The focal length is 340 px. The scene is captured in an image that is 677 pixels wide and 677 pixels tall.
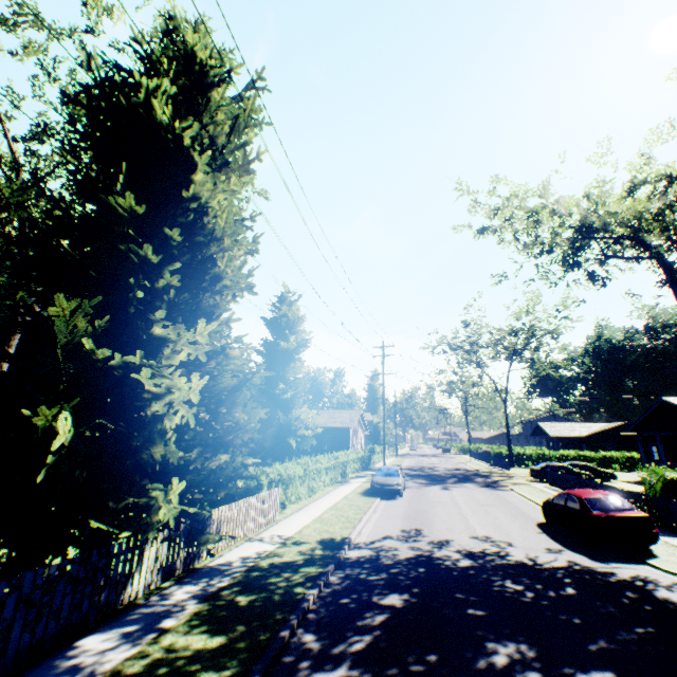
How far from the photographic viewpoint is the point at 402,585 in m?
8.25

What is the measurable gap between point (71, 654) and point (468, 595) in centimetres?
765

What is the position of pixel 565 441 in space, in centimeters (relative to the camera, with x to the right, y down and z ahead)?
(4120, 1873, 6147)

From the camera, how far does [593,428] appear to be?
180 ft

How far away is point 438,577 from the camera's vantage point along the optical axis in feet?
28.9

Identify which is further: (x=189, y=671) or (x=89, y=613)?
(x=89, y=613)

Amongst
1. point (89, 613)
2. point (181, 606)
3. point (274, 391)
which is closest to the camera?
point (89, 613)

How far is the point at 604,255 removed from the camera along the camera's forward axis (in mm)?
18703

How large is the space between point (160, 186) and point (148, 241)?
2.21 meters

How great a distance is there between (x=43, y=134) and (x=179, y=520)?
1693 cm

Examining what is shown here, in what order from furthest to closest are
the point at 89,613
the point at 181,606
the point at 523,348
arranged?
the point at 523,348 > the point at 181,606 > the point at 89,613

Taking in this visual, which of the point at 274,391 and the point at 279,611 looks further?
the point at 274,391

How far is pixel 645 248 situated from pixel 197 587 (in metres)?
24.7

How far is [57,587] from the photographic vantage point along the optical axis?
5637 millimetres

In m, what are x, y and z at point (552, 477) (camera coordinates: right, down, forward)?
(16.72, 10.86, 26.42)

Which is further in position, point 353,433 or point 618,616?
point 353,433

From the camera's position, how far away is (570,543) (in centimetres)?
1209

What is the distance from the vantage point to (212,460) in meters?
7.34

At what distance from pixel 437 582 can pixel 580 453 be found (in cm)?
4944

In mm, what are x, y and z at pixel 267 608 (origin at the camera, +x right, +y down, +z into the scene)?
(-1427, 5402, 6766)

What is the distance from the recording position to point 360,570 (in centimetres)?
912

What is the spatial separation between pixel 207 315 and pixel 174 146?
4.36 m

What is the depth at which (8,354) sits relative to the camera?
5.80 metres
